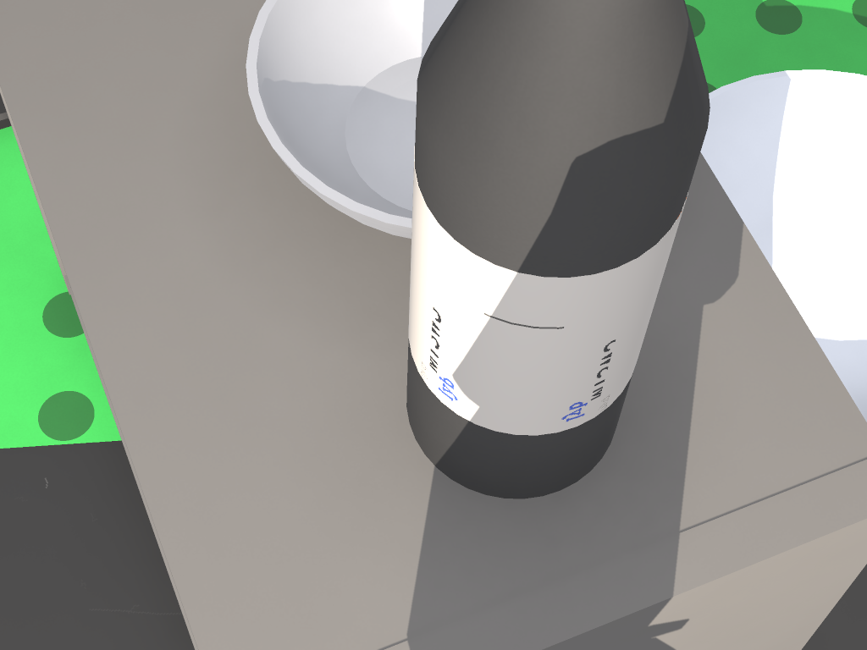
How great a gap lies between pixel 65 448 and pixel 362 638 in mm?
266

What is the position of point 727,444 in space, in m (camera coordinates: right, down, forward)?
(0.082, 0.033, 0.427)

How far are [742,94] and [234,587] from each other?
1.237ft

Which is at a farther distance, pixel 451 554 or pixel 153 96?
pixel 153 96

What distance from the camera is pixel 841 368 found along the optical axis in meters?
0.649

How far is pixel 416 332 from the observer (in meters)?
0.377

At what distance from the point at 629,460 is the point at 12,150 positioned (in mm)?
387

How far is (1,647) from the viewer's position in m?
0.583

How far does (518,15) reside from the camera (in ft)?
0.900

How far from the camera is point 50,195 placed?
1.515 feet

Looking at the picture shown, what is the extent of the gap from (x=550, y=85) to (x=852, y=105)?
44.4 centimetres

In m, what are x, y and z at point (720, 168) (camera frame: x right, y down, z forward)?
(0.128, -0.070, 0.685)

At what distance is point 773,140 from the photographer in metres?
0.691

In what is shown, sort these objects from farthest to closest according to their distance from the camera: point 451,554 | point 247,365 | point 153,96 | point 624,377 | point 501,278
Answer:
point 153,96
point 247,365
point 451,554
point 624,377
point 501,278

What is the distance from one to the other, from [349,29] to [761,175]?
0.908 ft

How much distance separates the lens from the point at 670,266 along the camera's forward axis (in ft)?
1.496

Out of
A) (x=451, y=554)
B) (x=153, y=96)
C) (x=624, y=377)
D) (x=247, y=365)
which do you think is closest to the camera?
(x=624, y=377)

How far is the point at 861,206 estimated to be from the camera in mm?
691

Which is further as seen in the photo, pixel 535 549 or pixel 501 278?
pixel 535 549

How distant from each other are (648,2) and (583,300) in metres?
0.076

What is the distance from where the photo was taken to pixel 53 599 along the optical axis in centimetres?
59.3

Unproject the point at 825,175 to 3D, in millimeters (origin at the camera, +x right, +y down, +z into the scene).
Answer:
(178, -68, 694)
